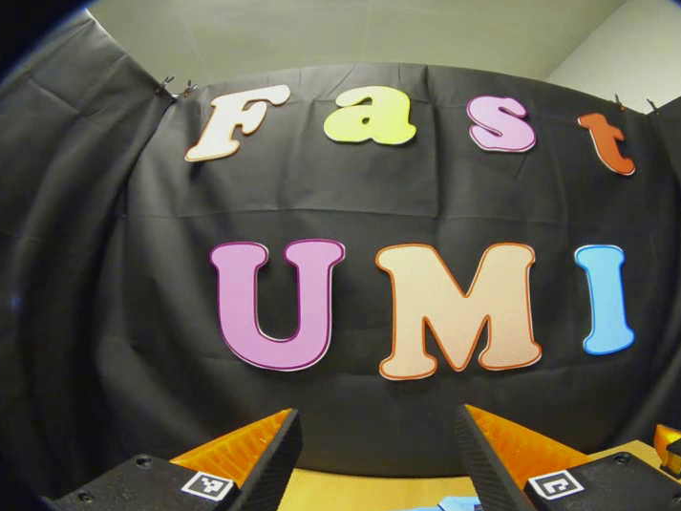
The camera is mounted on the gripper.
I need to know if pixel <229, 325> is closer than 350 mm to the camera. True or false?
false
Can you tell how far pixel <313, 329> is from the camera? Use millimeters. Leave out the unit.
578
Give the 3D distance separating pixel <305, 264> and pixel <324, 295>. Use millimeters. Leave out the unit.
82
Going by depth from the camera, is pixel <324, 295> the nearer one relative to pixel <526, 460>? True or false?
false
Report the point-to-point distance between pixel <229, 325> and pixel <237, 250>. Use millimeters. Leave out the unit.
186
